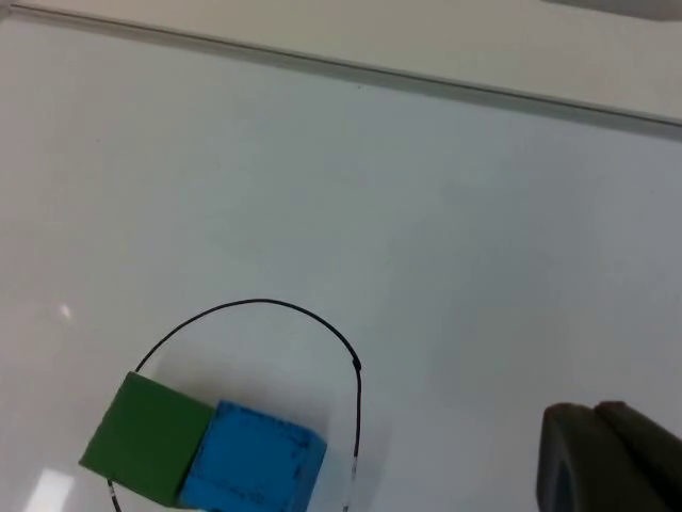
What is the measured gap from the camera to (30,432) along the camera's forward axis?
1.214ft

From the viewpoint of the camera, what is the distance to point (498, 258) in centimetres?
37.7

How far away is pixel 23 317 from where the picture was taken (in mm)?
399

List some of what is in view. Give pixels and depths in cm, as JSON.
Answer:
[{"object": "circle", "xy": [256, 303], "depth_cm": 38.4}, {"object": "blue cube", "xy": [254, 467], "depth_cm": 29.6}]

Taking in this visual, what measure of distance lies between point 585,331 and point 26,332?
325mm

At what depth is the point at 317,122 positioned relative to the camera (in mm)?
432

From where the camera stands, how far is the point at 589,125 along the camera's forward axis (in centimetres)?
40.5

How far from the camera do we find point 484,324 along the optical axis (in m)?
0.362

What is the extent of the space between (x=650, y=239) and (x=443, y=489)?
0.182 metres

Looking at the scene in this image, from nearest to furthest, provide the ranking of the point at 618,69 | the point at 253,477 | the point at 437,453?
1. the point at 253,477
2. the point at 437,453
3. the point at 618,69

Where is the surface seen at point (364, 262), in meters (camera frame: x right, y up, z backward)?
(0.015, 0.007, -0.386)

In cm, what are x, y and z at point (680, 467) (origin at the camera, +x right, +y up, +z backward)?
(4.8, -2.7, -9.3)

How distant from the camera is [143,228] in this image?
16.31 inches

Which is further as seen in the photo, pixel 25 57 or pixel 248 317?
pixel 25 57

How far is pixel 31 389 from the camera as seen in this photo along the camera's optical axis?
380 millimetres

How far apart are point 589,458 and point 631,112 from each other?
36.5 cm

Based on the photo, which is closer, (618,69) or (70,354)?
(70,354)

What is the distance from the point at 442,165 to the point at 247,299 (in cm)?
14.6
